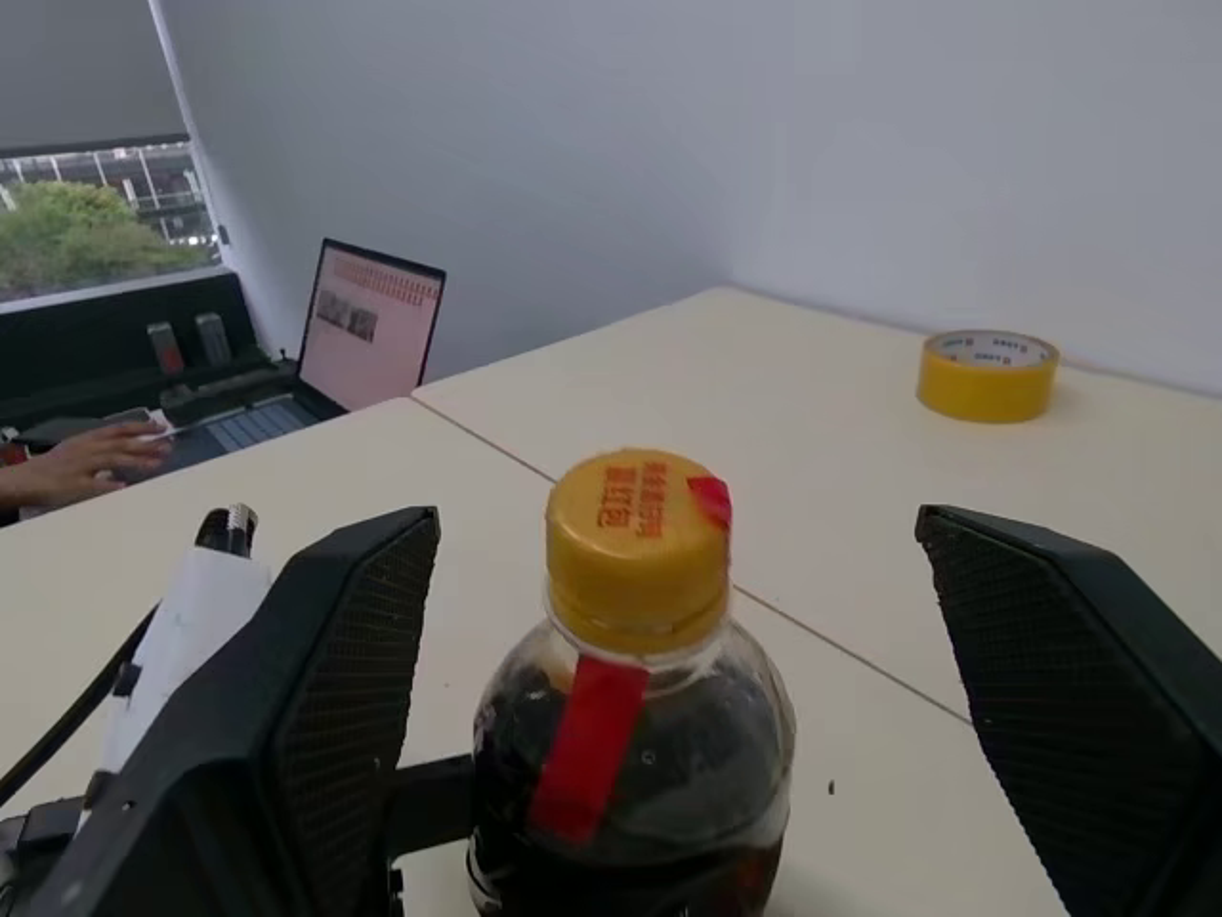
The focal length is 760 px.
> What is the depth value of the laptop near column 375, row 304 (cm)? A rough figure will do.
92
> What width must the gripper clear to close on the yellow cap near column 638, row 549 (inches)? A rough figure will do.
1
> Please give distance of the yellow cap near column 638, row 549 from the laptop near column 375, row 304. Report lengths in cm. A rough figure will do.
90
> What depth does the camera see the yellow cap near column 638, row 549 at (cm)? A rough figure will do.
10
